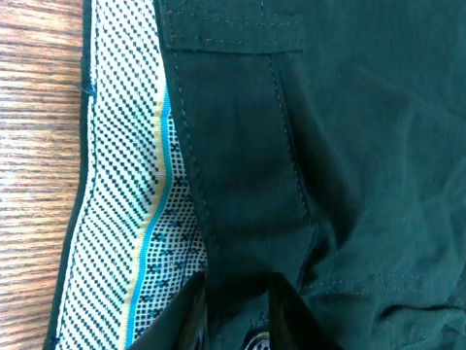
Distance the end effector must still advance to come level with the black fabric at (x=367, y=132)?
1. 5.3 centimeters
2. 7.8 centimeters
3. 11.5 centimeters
1.
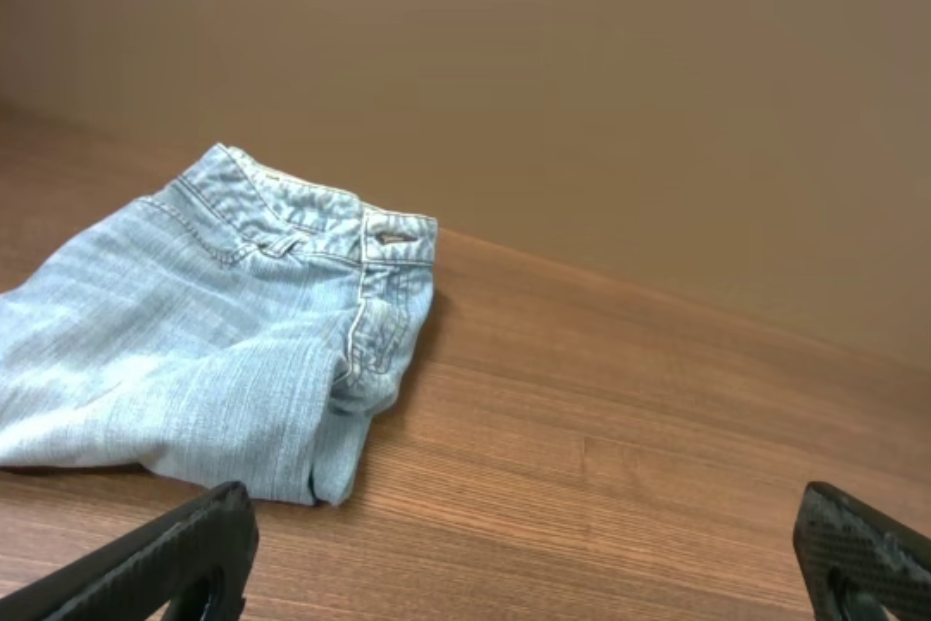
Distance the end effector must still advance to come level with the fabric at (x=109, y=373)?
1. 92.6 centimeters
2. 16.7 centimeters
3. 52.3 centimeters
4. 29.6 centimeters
2.
